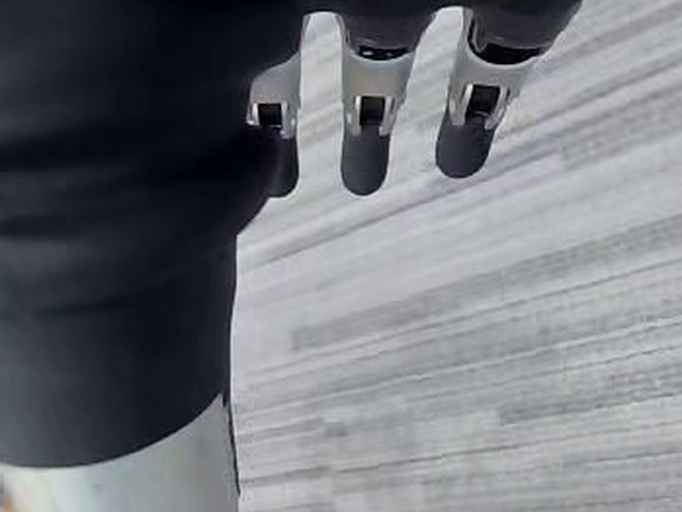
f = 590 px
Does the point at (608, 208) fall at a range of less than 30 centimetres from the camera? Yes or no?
No.

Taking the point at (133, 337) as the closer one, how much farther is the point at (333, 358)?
Approx. 69.3 centimetres.

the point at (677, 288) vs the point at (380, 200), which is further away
The point at (380, 200).

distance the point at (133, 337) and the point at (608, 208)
Approx. 62.9 centimetres.

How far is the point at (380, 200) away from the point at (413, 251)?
Approx. 8.4 centimetres.

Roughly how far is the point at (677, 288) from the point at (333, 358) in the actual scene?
Approx. 37.8 centimetres.

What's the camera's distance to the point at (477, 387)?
Approx. 64.1 centimetres.

